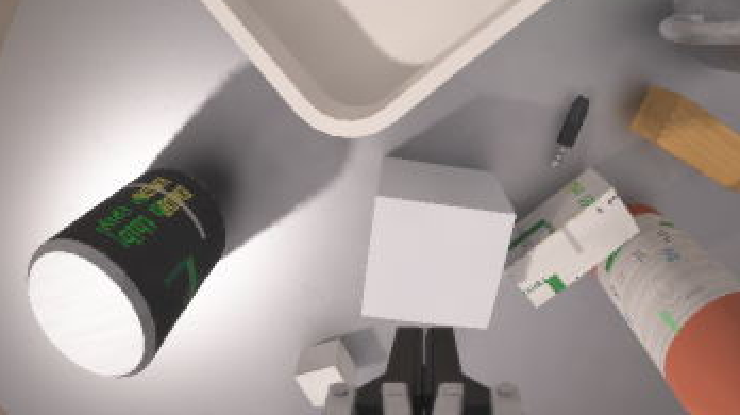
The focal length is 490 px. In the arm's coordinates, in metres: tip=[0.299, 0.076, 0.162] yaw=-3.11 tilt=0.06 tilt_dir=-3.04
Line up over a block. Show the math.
Block: pixel (436, 243)
Where the gripper would land: (419, 262)
Gap right in the image: about 0.008 m
Gap up in the image: about 0.010 m
Image right, in the arm's axes = (cos(yaw), sin(yaw)) = (cos(-3.11), sin(-3.11)) = (-1.000, -0.032)
Image up, in the arm's axes = (-sin(yaw), cos(yaw)) = (0.032, -1.000)
Move = gap right * image right + gap up * image up = 0.008 * (-1.000, -0.032) + 0.010 * (0.032, -1.000) = (-0.008, -0.010) m
New position = tip + move = (0.299, 0.076) + (-0.008, -0.010) = (0.291, 0.066) m
Length of the move = sqrt((-0.008)^2 + (-0.010)^2) = 0.013 m
Already lined up (within 0.02 m)? 0.013 < 0.02, so yes
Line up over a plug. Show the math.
Plug: pixel (570, 126)
Where the gripper would land: (419, 262)
Gap right in the image: about 0.087 m
Gap up in the image: about 0.050 m
Image right, in the arm's axes = (cos(yaw), sin(yaw)) = (cos(-3.11), sin(-3.11)) = (-1.000, -0.032)
Image up, in the arm's axes = (-sin(yaw), cos(yaw)) = (0.032, -1.000)
Move = gap right * image right + gap up * image up = 0.087 * (-1.000, -0.032) + 0.050 * (0.032, -1.000) = (-0.085, -0.053) m
New position = tip + move = (0.299, 0.076) + (-0.085, -0.053) = (0.214, 0.023) m
Length of the move = sqrt((-0.085)^2 + (-0.053)^2) = 0.100 m
Already lined up (within 0.02 m)? 0.100 >= 0.02, so no
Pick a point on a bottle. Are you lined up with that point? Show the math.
Bottle: pixel (715, 343)
Where the gripper would land: (419, 262)
Gap right in the image: about 0.118 m
Gap up in the image: about -0.012 m
Image right, in the arm's axes = (cos(yaw), sin(yaw)) = (cos(-3.11), sin(-3.11)) = (-1.000, -0.032)
Image up, in the arm's axes = (-sin(yaw), cos(yaw)) = (0.032, -1.000)
Move = gap right * image right + gap up * image up = 0.118 * (-1.000, -0.032) + (-0.012) * (0.032, -1.000) = (-0.118, 0.008) m
New position = tip + move = (0.299, 0.076) + (-0.118, 0.008) = (0.181, 0.084) m
Length of the move = sqrt((-0.118)^2 + 0.008^2) = 0.118 m
Lined up (within 0.02 m)? 0.118 >= 0.02, so no
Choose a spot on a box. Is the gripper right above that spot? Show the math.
Box: pixel (568, 237)
Where the gripper would land: (419, 262)
Gap right in the image: about 0.080 m
Gap up in the image: about -0.004 m
Image right, in the arm's axes = (cos(yaw), sin(yaw)) = (cos(-3.11), sin(-3.11)) = (-1.000, -0.032)
Image up, in the arm's axes = (-sin(yaw), cos(yaw)) = (0.032, -1.000)
Move = gap right * image right + gap up * image up = 0.080 * (-1.000, -0.032) + (-0.004) * (0.032, -1.000) = (-0.080, 0.001) m
New position = tip + move = (0.299, 0.076) + (-0.080, 0.001) = (0.219, 0.077) m
Length of the move = sqrt((-0.080)^2 + 0.001^2) = 0.080 m
Lined up (within 0.02 m)? 0.080 >= 0.02, so no
